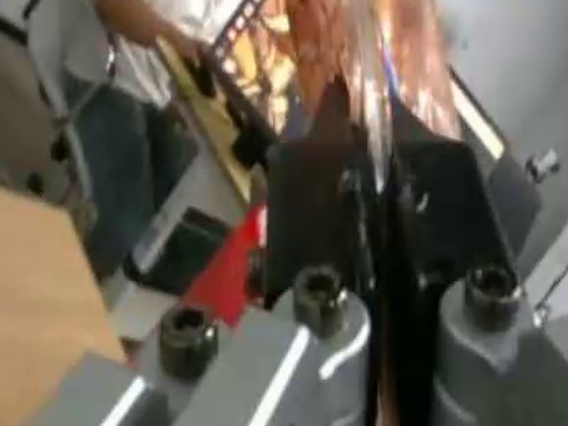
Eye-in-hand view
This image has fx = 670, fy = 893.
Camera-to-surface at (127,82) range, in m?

About 1.76 m.

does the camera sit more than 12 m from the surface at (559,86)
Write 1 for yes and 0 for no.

0

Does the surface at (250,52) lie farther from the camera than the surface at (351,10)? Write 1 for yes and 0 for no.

1

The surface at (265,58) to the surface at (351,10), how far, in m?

About 1.29 m.

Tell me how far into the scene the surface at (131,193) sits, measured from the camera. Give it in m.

About 1.80 m.

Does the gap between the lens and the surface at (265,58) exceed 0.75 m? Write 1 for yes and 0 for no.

1

